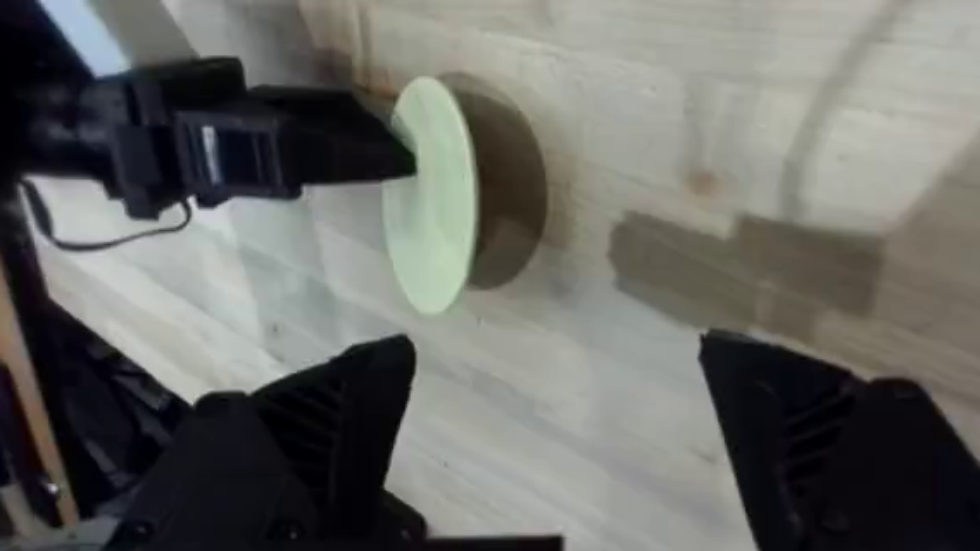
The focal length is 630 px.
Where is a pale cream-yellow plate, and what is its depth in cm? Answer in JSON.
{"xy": [432, 201], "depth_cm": 31.7}
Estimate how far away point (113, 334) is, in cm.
70.6
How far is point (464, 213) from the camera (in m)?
0.281
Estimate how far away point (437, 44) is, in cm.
31.2
